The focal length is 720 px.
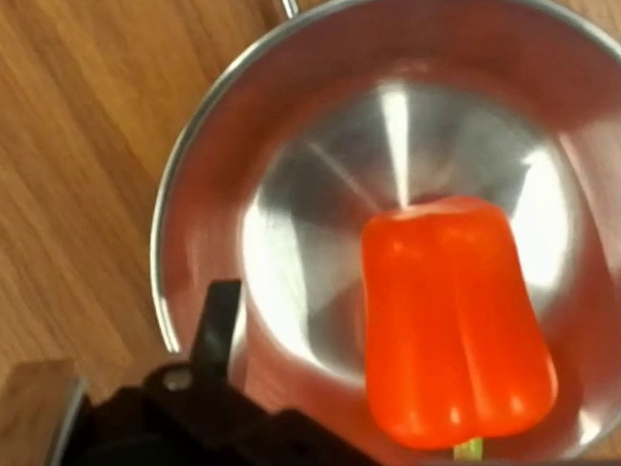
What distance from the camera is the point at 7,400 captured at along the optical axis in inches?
4.22

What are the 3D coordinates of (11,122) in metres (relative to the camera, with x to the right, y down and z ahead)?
(-0.083, -0.031, 0.201)

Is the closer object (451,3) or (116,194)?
(451,3)

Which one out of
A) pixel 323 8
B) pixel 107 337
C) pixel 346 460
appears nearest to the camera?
pixel 346 460

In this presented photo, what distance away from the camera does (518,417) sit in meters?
0.172

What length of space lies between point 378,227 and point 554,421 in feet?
0.238

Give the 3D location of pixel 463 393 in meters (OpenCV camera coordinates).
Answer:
(0.036, 0.038, 0.171)

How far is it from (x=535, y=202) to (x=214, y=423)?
0.426 feet

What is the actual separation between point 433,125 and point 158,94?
0.076 meters

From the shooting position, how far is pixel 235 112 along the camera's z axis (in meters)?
0.180

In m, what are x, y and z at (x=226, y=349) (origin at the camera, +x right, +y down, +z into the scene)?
(-0.015, 0.020, 0.126)

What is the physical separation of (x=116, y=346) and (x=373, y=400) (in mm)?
84

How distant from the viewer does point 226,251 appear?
20.2cm

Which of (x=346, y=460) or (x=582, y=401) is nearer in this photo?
(x=346, y=460)

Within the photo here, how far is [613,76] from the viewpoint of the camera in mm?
176

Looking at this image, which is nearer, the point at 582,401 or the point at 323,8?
the point at 323,8

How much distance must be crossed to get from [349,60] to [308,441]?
0.117m

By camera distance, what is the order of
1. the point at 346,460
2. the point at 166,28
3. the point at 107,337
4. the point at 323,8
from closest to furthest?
the point at 346,460
the point at 323,8
the point at 166,28
the point at 107,337

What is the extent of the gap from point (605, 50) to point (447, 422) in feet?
0.315

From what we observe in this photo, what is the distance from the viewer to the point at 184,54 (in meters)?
0.196

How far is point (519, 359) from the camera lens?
0.174 m

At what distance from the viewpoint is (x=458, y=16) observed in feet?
0.573

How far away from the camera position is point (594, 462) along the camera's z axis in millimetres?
100
